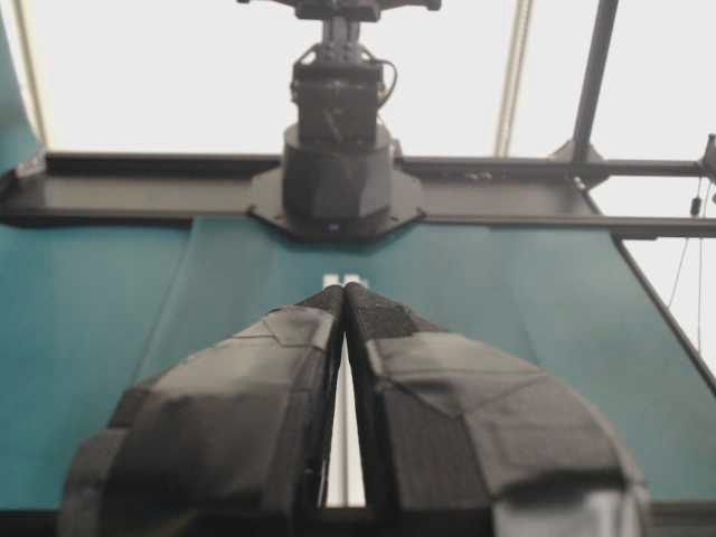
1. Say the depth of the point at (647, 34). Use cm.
It's roughly 146.1 cm from the lens.
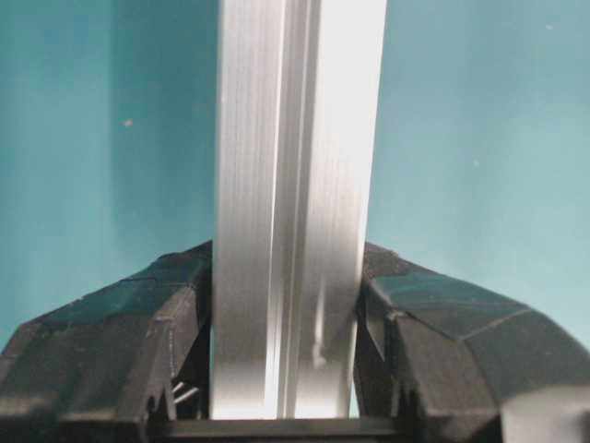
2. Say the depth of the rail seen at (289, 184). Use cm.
It's roughly 11.9 cm from the lens.
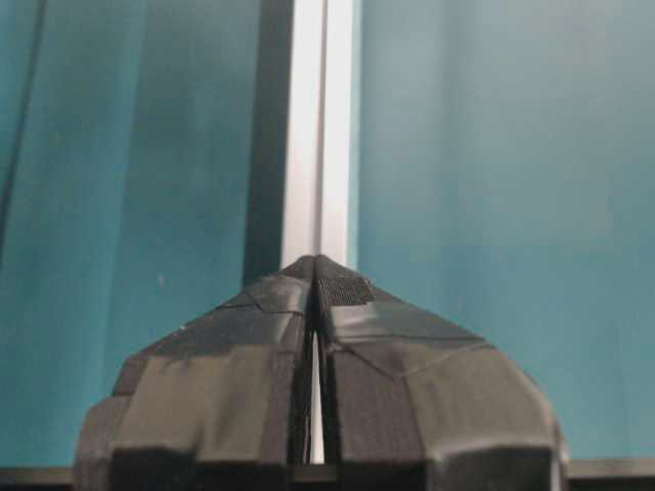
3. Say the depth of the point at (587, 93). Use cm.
It's roughly 39.2 cm from the lens.
